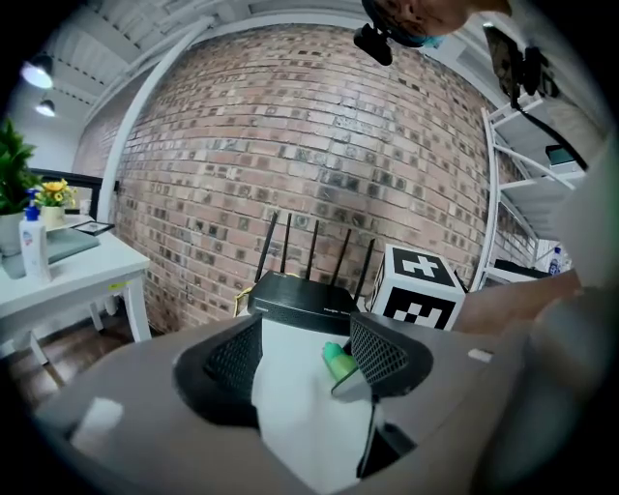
Can you tell me whether the surface at (365, 327) or the surface at (334, 359) is closer to the camera?

The surface at (365, 327)

At what distance from the camera does the surface at (214, 204) appear?

20.1in

Quick one: depth of the surface at (265, 226)?

20.1in

Tell me the distance from the camera to the surface at (338, 367).

6.7in

